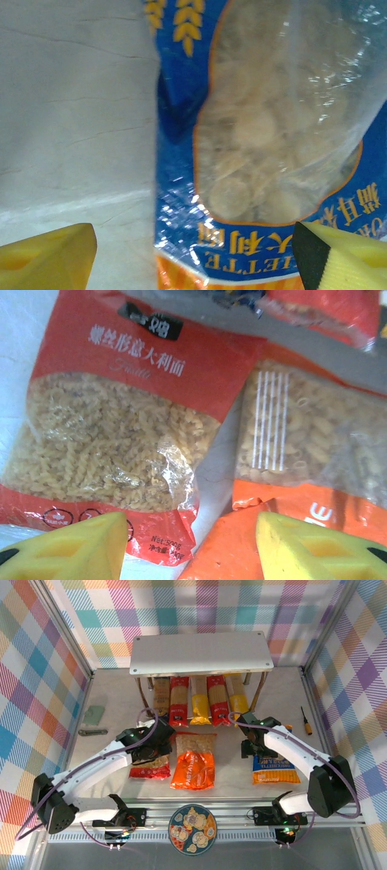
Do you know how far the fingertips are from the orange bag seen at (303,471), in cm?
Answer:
13.2 cm
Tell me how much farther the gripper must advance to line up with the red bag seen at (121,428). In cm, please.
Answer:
10.1 cm
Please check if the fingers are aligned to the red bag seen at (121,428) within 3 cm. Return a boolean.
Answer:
False
